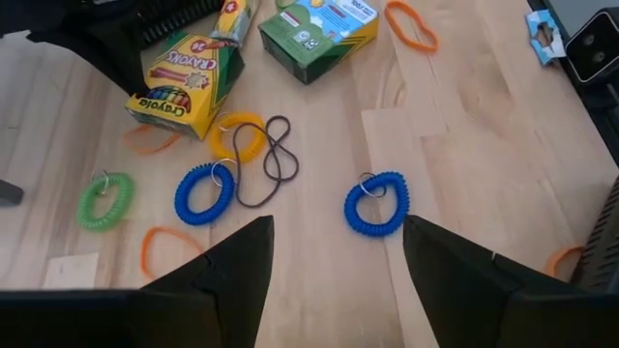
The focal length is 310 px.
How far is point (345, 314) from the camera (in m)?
0.22
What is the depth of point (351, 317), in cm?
22.1
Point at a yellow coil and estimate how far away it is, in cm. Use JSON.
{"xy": [233, 119], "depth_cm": 29.3}
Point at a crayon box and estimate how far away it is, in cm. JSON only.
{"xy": [194, 72], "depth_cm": 28.3}
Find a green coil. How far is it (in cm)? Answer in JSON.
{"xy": [102, 223], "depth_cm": 26.0}
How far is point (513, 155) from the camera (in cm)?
26.1
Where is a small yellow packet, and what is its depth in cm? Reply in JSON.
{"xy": [233, 33], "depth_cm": 30.9}
